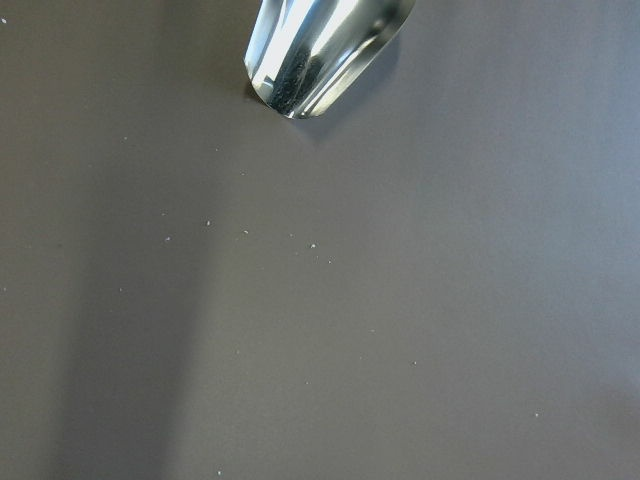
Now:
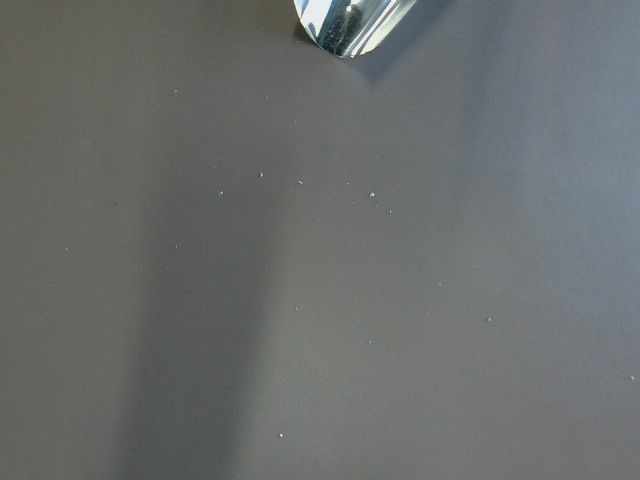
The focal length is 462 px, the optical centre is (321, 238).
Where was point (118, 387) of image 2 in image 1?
[54, 428]
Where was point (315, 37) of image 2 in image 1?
[265, 97]
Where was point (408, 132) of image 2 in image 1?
[348, 189]
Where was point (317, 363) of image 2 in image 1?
[256, 403]
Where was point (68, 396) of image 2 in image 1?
[0, 438]
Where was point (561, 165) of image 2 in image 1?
[480, 225]
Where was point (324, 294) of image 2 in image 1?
[265, 338]
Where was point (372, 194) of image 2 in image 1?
[313, 245]
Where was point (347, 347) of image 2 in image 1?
[285, 388]
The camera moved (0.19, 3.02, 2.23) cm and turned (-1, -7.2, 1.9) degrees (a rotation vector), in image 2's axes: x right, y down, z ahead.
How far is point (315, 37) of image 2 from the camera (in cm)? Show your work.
Same point in image 1: (265, 97)
Lens distortion: small
Without the rotation = (265, 97) rotated by (1, 7.2, -1.9) degrees = (318, 90)
Disparity in y = 90 - 37 = 53 px
Pixels from centre = 90 - 238 = -148 px
Depth = (focal length * move down - pixels from centre * move ahead) / disparity = (462 * 3.02 - (-148) * 2.23) / 53 = (1395.24 - (-330.04)) / 53 = 1725.28 / 53 = 32.6 cm
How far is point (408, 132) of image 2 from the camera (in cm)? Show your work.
Same point in image 1: (348, 189)
Lens distortion: small
Without the rotation = (348, 189) rotated by (1, 7.2, -1.9) degrees = (405, 178)
Disparity in y = 178 - 132 = 46 px
Pixels from centre = 178 - 238 = -60 px
Depth = (focal length * move down - pixels from centre * move ahead) / disparity = (462 * 3.02 - (-60) * 2.23) / 46 = (1395.24 - (-133.8)) / 46 = 1529.04 / 46 = 33.2 cm
